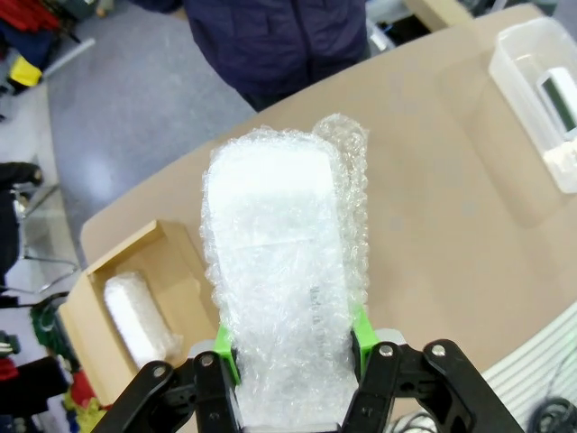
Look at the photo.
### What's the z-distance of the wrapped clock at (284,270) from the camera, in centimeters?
It's 11.7 centimeters away.

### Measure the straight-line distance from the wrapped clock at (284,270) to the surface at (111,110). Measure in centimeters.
Straight line: 206.2 centimeters.

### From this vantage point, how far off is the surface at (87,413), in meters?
1.200 meters, roughly.

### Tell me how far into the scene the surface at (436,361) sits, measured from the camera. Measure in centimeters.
About 9.5 centimeters from the camera.

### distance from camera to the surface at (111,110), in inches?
Roughly 67.5 inches.

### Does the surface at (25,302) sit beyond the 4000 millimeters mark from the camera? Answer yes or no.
no

